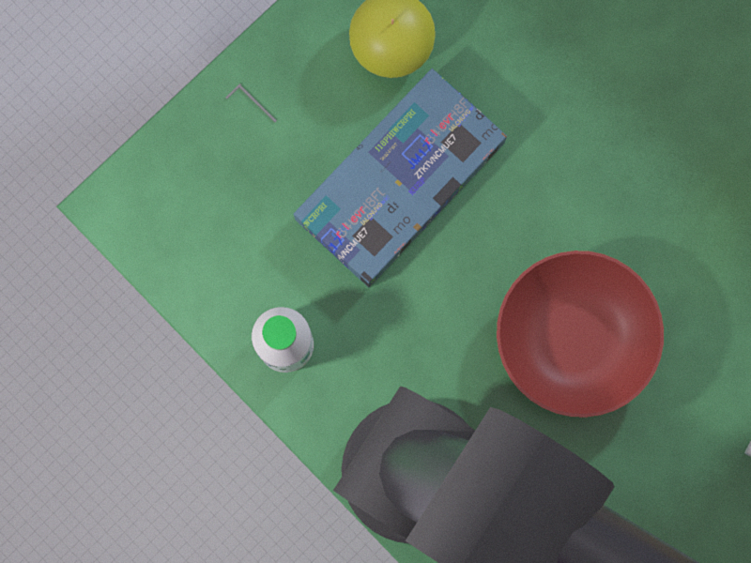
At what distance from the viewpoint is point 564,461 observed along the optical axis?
3.630 feet

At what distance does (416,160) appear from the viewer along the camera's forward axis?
157.1 centimetres

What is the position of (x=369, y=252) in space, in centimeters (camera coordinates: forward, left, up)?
(155.9, 0.6, 2.7)

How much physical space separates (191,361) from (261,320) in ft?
2.876

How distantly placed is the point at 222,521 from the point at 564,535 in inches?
50.01

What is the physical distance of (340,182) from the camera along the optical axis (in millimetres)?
1568

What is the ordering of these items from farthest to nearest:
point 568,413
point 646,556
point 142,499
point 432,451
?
point 142,499 > point 568,413 > point 432,451 > point 646,556

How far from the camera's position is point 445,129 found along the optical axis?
5.166 ft

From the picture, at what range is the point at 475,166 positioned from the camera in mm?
1570

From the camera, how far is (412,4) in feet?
5.117

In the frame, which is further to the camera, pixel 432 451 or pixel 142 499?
pixel 142 499

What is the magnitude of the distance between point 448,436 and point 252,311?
12.35 inches

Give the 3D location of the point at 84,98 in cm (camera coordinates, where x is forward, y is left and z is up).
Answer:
(240.8, 42.0, 26.5)

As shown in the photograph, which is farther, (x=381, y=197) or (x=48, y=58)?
(x=48, y=58)

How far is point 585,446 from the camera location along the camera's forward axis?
1570 millimetres

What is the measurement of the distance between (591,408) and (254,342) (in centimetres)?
31.8

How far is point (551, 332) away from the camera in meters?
1.581
